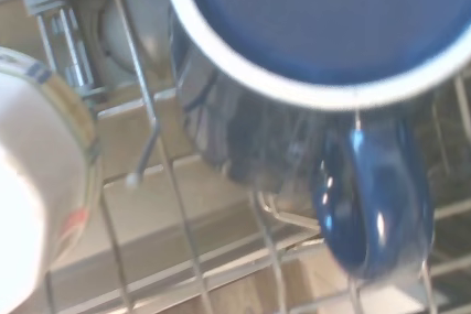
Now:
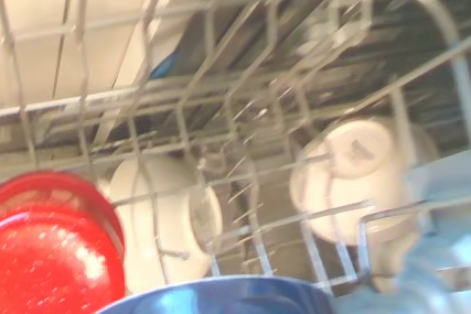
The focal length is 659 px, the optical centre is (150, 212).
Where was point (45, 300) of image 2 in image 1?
out of view
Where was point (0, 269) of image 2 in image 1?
out of view
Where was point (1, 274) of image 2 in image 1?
out of view
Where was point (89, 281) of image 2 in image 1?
out of view
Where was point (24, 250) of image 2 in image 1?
out of view
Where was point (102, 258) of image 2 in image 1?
out of view
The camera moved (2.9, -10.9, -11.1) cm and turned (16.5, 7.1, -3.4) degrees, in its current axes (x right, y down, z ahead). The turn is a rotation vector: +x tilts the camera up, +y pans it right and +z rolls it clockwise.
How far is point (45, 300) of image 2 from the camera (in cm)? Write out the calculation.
Same point in image 1: out of view, so can't triangulate
Depth by eye ≈ 31.8 cm
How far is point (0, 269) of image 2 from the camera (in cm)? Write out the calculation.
Same point in image 1: out of view, so can't triangulate
Depth by eye ≈ 31.2 cm
